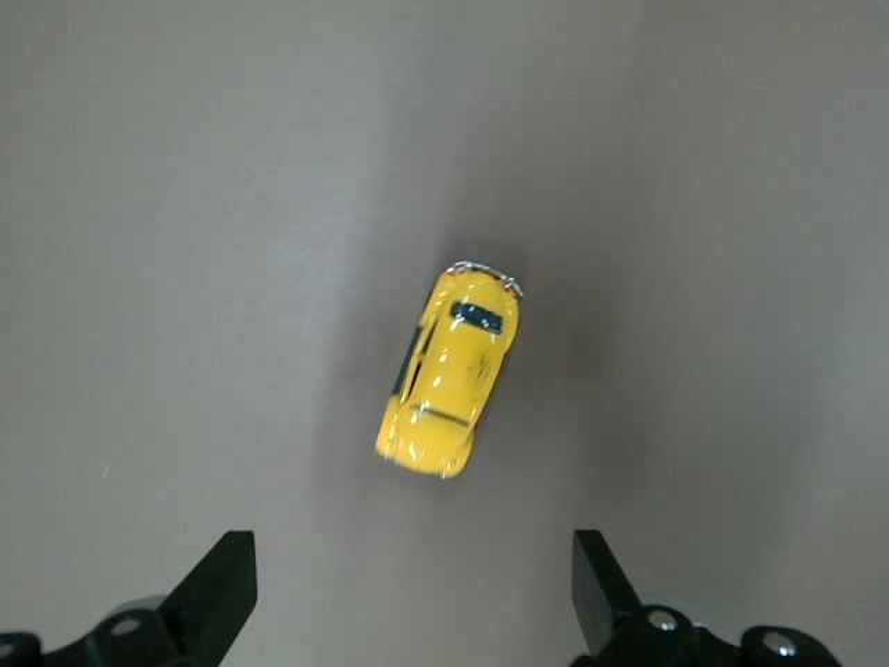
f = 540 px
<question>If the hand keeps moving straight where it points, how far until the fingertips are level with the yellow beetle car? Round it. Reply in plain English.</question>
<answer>9 cm from the fingertips.</answer>
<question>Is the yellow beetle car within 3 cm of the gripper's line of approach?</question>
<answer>No.</answer>
